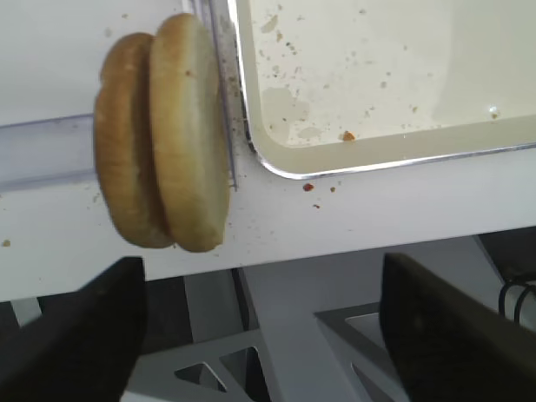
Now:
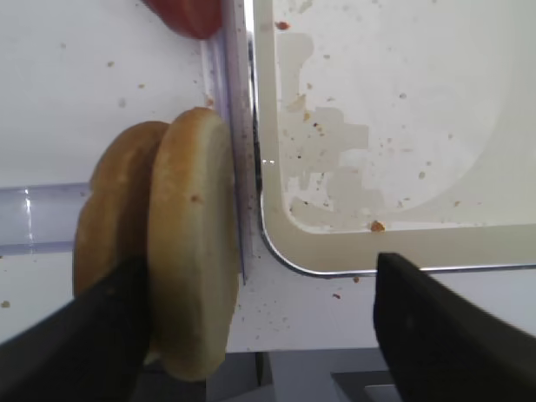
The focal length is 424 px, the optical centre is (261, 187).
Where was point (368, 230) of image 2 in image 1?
[341, 140]
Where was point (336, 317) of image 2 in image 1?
[318, 226]
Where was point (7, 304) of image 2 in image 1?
[7, 243]
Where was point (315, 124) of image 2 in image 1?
[288, 43]
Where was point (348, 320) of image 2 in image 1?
[329, 228]
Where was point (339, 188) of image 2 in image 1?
[312, 103]
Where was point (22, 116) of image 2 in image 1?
[11, 53]
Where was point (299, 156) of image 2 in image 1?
[275, 75]
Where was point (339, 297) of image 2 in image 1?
[318, 207]
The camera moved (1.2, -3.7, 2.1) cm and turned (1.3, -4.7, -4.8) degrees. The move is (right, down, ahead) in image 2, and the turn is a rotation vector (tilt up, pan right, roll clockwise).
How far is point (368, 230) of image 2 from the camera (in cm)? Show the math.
Same point in image 1: (341, 140)
Lens distortion: small
Corrected for the turn = (341, 140) rotated by (-1.3, 4.7, 4.8) degrees = (381, 157)
Shift in y = 157 - 230 = -73 px
Pixels from centre = 157 - 187 = -30 px
Depth = (focal length * move down - pixels from centre * move ahead) / shift = (424 * (-3.7) - (-30) * 2.1) / (-73) = (-1568.8 - (-63)) / (-73) = -1505.8 / (-73) = 20.6 cm
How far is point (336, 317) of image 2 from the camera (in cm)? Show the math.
Same point in image 1: (318, 226)
Lens distortion: small
Corrected for the turn = (318, 226) rotated by (-1.3, 4.7, 4.8) degrees = (350, 243)
Shift in y = 243 - 317 = -74 px
Pixels from centre = 243 - 187 = 56 px
Depth = (focal length * move down - pixels from centre * move ahead) / shift = (424 * (-3.7) - 56 * 2.1) / (-74) = (-1568.8 - 117.6) / (-74) = -1686.4 / (-74) = 22.8 cm
